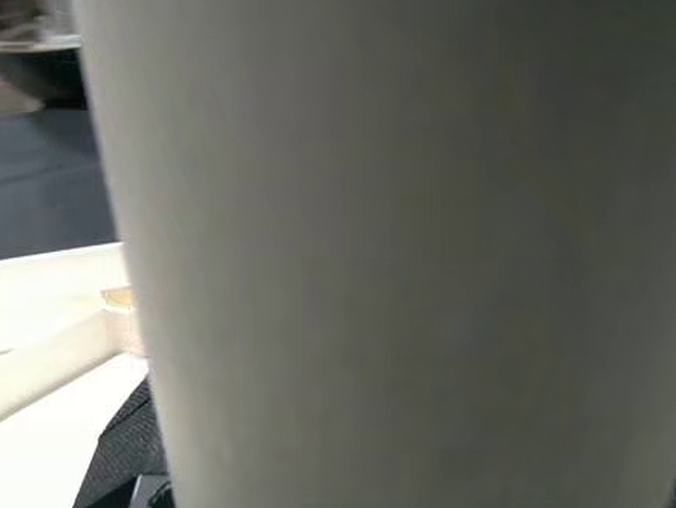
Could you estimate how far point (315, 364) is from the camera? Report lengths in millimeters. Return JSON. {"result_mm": 51}
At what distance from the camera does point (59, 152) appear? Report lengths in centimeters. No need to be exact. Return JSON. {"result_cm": 52}
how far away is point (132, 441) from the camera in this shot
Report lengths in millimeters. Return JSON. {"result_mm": 74}
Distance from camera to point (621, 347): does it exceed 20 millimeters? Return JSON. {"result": true}
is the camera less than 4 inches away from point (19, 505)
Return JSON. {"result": false}
